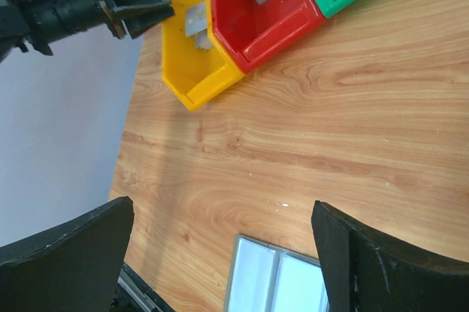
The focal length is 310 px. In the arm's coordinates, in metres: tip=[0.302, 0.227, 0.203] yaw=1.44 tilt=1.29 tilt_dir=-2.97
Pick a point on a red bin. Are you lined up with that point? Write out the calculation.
Red bin: at (252, 26)
Going straight down, the gripper lands at: (379, 227)
Offset right in the image ≈ -0.123 m
Offset up in the image ≈ 0.283 m
Image right, in the arm's axes = (cos(yaw), sin(yaw)) = (cos(1.44), sin(1.44)) = (0.130, 0.991)
Image up, in the arm's axes = (-sin(yaw), cos(yaw)) = (-0.991, 0.130)
Move = offset right × image right + offset up × image up = -0.123 × (0.130, 0.991) + 0.283 × (-0.991, 0.130) = (-0.296, -0.085) m
Goal = tip + move = (0.302, 0.227) + (-0.296, -0.085) = (0.006, 0.142) m
Distance to move = √((-0.296)² + (-0.085)²) = 0.308 m
Lined up (within 0.02 m)? 0.308 ≥ 0.02, so no
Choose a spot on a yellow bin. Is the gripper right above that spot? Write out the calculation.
Yellow bin: at (195, 69)
Going straight down, the gripper lands at: (379, 227)
Offset right in the image ≈ -0.243 m
Offset up in the image ≈ 0.272 m
Image right, in the arm's axes = (cos(yaw), sin(yaw)) = (cos(1.44), sin(1.44)) = (0.130, 0.991)
Image up, in the arm's axes = (-sin(yaw), cos(yaw)) = (-0.991, 0.130)
Move = offset right × image right + offset up × image up = -0.243 × (0.130, 0.991) + 0.272 × (-0.991, 0.130) = (-0.301, -0.205) m
Goal = tip + move = (0.302, 0.227) + (-0.301, -0.205) = (0.001, 0.022) m
Distance to move = √((-0.301)² + (-0.205)²) = 0.364 m
Lined up (within 0.02 m)? 0.364 ≥ 0.02, so no
